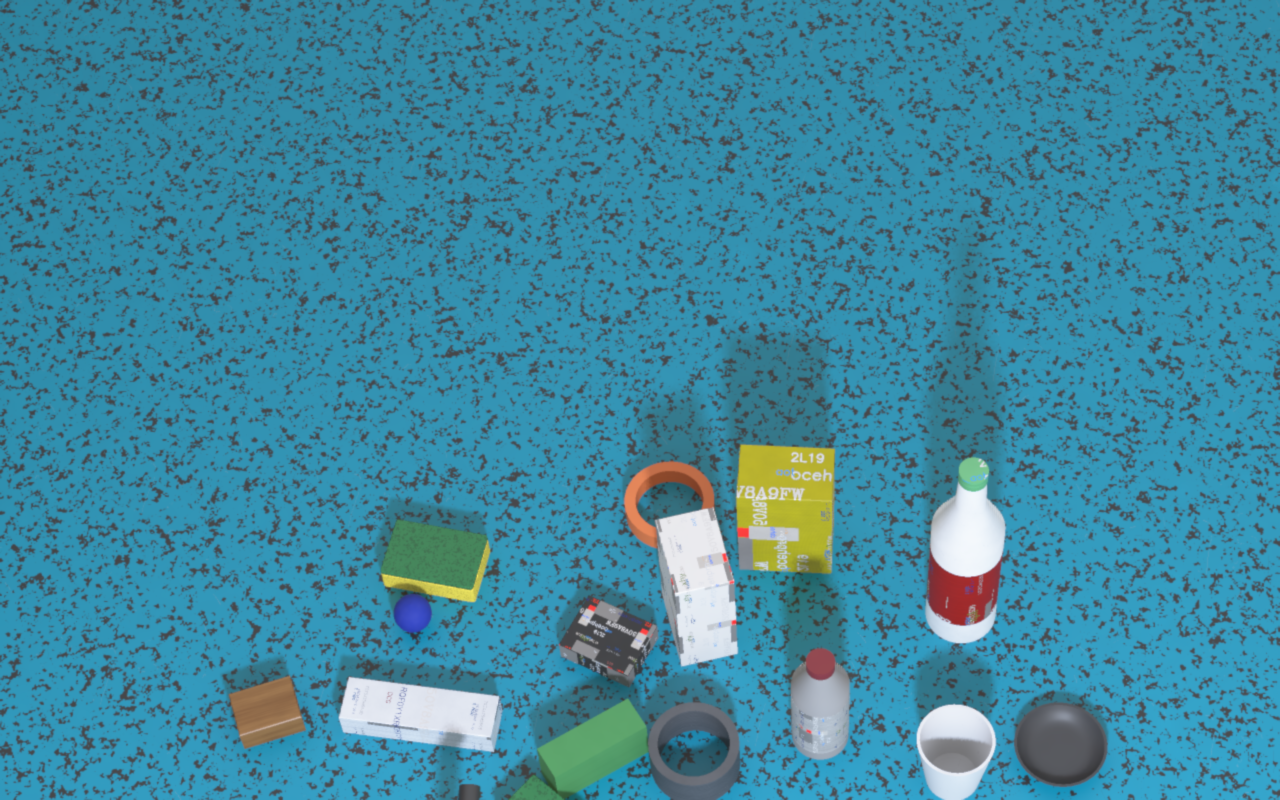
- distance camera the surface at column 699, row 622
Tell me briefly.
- Its depth is about 9.7 feet.
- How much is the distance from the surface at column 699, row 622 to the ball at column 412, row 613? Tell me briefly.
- About 1.1 feet apart.
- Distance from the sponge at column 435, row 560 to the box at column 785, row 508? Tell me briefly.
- approx 1.3 feet
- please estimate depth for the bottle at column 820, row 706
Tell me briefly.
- The bottle at column 820, row 706 sits about 9.4 feet away.
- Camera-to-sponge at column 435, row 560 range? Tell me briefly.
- The sponge at column 435, row 560 sits about 10.1 feet away.
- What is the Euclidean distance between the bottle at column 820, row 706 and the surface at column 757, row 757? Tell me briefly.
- My estimate is 0.5 feet.
